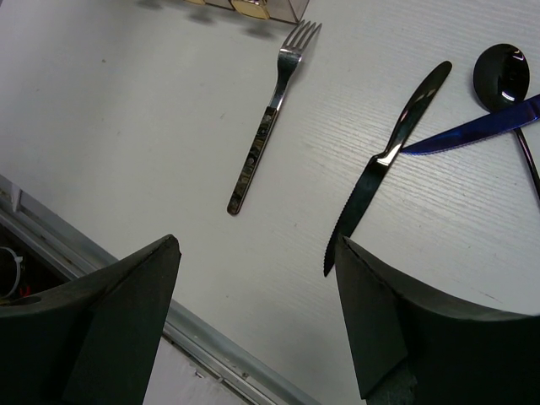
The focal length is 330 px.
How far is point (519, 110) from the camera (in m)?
0.262
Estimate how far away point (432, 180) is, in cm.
28.5
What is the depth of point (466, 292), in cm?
26.9
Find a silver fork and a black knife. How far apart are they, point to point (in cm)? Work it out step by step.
Silver fork: pixel (291, 51), depth ≈ 32.1 cm
Black knife: pixel (368, 183), depth ≈ 30.0 cm
Offset in the image plane ≈ 14.8 cm
Depth offset = 32.1 − 30.0 = 2.1 cm
Straight-line distance = √(offset in the image plane² + depth offset²) = √(14.8² + 2.1²) = 14.9 cm
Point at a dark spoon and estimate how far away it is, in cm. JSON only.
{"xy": [501, 78], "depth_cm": 25.8}
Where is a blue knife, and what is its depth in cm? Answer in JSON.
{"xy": [501, 121], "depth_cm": 26.6}
